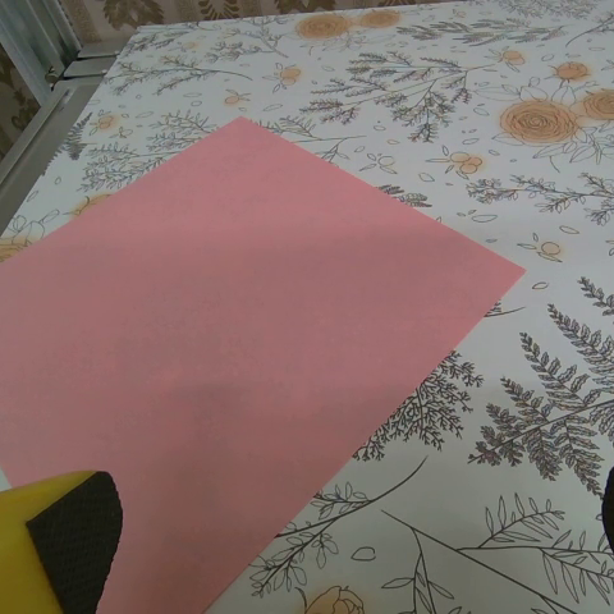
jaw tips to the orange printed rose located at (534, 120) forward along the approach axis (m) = 0.214
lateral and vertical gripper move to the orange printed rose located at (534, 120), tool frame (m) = 0.096 to the right, 0.046 up
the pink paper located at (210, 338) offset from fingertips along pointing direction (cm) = 10.4
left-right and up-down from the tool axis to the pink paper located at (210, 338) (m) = 0.058 to the left, 0.026 down
